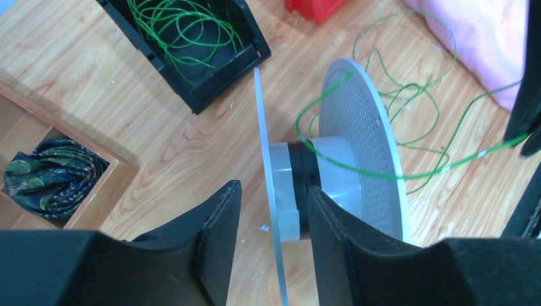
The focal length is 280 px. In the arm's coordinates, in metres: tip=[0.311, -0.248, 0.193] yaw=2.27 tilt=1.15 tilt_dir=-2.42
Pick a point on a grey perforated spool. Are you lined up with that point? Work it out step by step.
Grey perforated spool: at (354, 118)
Spot straight below the gripper: (276, 198)
Offset right in the image ≈ 0.051 m
Offset up in the image ≈ 0.053 m
Image right, in the arm's axes = (cos(yaw), sin(yaw)) = (cos(2.27), sin(2.27)) = (-0.644, 0.765)
Image up, in the arm's axes = (-sin(yaw), cos(yaw)) = (-0.765, -0.644)
Move = offset right · image right + offset up · image up = 0.051 · (-0.644, 0.765) + 0.053 · (-0.765, -0.644) = (-0.073, 0.005) m
Target = tip + move = (0.311, -0.248) + (-0.073, 0.005) = (0.238, -0.243) m
Distance to move = √((-0.073)² + 0.005²) = 0.073 m
Lined up (within 0.02 m)? 0.073 ≥ 0.02, so no
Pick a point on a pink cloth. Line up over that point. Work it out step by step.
Pink cloth: at (485, 22)
Spot straight below the gripper: (276, 198)
Offset right in the image ≈ 0.253 m
Offset up in the image ≈ 0.238 m
Image right, in the arm's axes = (cos(yaw), sin(yaw)) = (cos(2.27), sin(2.27)) = (-0.644, 0.765)
Image up, in the arm's axes = (-sin(yaw), cos(yaw)) = (-0.765, -0.644)
Move = offset right · image right + offset up · image up = 0.253 · (-0.644, 0.765) + 0.238 · (-0.765, -0.644) = (-0.345, 0.040) m
Target = tip + move = (0.311, -0.248) + (-0.345, 0.040) = (-0.034, -0.208) m
Distance to move = √((-0.345)² + 0.040²) = 0.347 m
Lined up already (within 0.02 m)? 0.347 ≥ 0.02, so no
